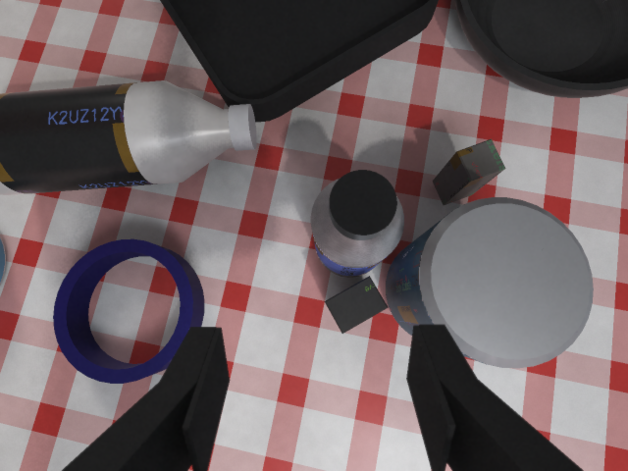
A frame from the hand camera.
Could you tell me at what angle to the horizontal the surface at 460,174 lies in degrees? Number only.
90
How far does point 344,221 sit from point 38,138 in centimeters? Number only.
20
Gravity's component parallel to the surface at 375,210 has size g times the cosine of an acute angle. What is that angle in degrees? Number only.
90
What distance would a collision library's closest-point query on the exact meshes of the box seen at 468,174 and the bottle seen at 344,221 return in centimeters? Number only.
5
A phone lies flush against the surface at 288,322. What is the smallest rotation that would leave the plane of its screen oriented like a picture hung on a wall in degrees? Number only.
90
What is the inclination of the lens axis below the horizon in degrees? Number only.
79
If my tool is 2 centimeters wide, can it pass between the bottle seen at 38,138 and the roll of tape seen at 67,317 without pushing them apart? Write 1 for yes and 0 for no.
1
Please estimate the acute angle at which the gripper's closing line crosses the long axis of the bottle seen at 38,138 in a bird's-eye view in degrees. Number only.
3
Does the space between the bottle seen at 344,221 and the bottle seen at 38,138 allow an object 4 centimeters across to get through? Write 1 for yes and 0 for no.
1
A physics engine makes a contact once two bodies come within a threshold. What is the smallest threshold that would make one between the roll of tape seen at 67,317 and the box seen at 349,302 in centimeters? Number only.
9
